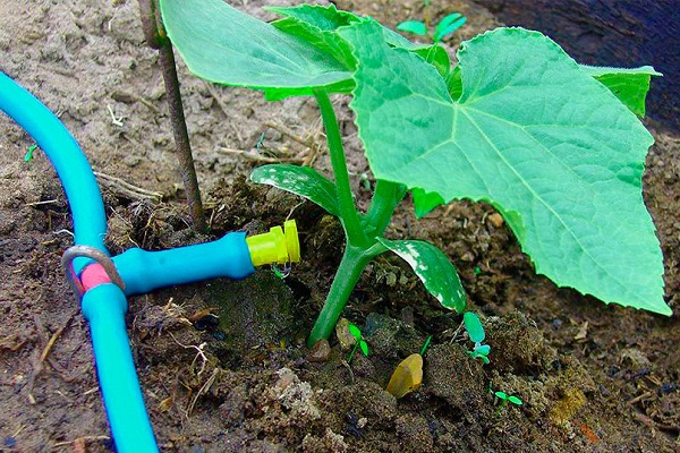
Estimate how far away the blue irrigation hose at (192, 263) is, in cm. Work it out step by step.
Edge pixels: (119, 274), (250, 253)
Actual span ≈ 4.9 cm
Span in pixels = √((250 - 119)² + (274 - 253)²) = 133 px
Focal length ≈ 900 px
Distance from the camera = focal length × actual span / span in pixels = 900 × 4.9 / 133 = 33.2 cm
